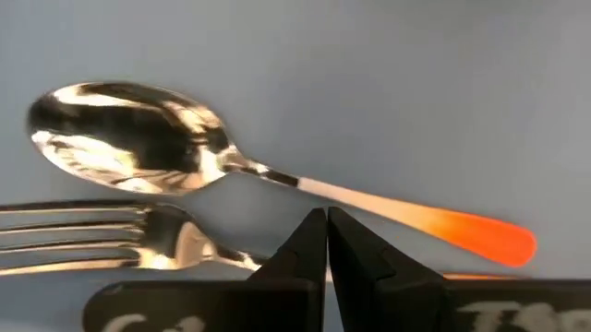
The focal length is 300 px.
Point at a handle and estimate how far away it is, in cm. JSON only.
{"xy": [495, 239], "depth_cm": 12.1}
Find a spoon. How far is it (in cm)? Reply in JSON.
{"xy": [124, 133], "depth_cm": 10.5}
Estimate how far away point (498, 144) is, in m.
0.11
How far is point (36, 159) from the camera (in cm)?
10.9
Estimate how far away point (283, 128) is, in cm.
11.1
